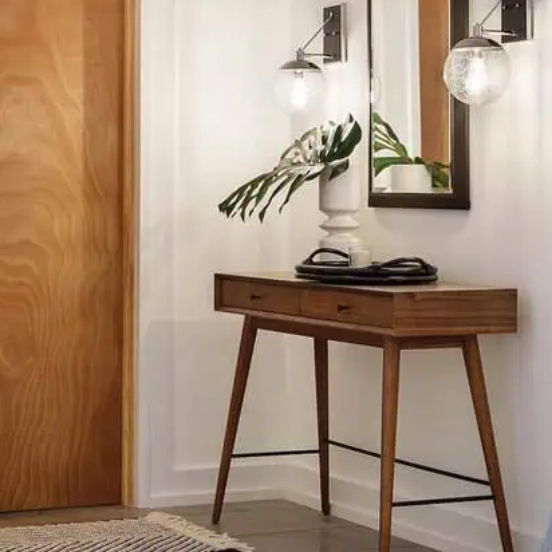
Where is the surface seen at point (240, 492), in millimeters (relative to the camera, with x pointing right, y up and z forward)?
(-127, -769, 6063)

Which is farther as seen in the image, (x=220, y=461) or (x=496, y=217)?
(x=220, y=461)

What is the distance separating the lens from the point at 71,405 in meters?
5.88

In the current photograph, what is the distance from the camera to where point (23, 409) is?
5814mm

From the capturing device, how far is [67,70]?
19.2 feet

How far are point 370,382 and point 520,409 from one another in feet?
2.84

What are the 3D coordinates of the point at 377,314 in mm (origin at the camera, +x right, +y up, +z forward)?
(281, -105, 4684)

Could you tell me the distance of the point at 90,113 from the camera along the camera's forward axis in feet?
19.3

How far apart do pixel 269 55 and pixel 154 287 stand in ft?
3.08

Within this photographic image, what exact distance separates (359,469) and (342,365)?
37 centimetres

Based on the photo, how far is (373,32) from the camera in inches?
217

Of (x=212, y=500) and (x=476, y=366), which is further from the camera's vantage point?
(x=212, y=500)

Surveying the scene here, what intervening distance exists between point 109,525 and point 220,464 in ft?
1.64

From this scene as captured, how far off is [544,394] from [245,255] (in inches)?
62.5

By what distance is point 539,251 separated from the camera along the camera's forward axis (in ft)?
15.5

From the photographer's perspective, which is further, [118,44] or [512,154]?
[118,44]

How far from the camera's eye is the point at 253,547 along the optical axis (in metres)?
5.19

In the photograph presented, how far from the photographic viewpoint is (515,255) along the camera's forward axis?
484 centimetres

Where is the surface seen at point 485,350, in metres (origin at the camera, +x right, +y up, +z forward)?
(0.62, -0.22, 5.00)

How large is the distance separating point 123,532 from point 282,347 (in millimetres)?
1071

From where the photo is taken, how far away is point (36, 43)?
228 inches
